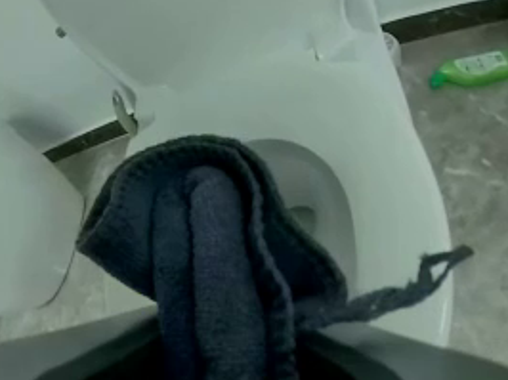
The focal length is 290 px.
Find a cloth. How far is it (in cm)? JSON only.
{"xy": [193, 224], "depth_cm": 8.6}
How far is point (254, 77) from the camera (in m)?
0.343
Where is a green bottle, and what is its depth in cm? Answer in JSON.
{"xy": [482, 69], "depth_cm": 55.3}
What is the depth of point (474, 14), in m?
0.603
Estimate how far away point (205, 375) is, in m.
0.073
